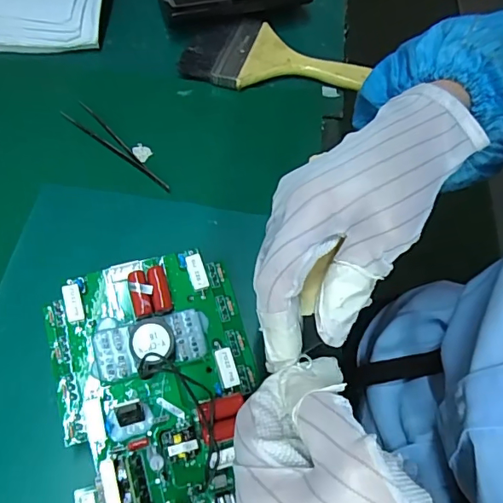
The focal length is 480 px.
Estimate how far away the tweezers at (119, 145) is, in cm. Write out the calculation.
Edges: (62, 112), (169, 192)
Physical size parallel to the image plane ≈ 11.6 cm
Apparent size = √((169 - 62)² + (192 - 112)²) = 134 px
Distance from the camera = focal length · physical size / apparent size = 480 · 11.6 / 134 = 41.6 cm
